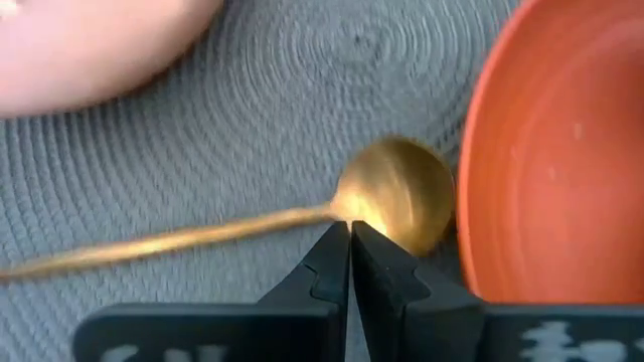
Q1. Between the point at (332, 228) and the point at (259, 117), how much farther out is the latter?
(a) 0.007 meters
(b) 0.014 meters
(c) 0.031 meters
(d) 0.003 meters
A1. (c)

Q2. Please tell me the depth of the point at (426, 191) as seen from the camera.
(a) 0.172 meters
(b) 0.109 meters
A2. (b)

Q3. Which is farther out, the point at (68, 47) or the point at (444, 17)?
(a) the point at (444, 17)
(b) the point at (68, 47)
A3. (a)

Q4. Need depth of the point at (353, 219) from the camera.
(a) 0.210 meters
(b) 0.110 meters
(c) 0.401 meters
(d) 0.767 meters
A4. (b)

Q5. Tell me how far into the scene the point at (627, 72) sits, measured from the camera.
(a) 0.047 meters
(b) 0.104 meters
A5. (b)

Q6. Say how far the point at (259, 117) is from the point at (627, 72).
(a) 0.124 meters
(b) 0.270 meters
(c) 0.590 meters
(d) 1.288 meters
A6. (a)

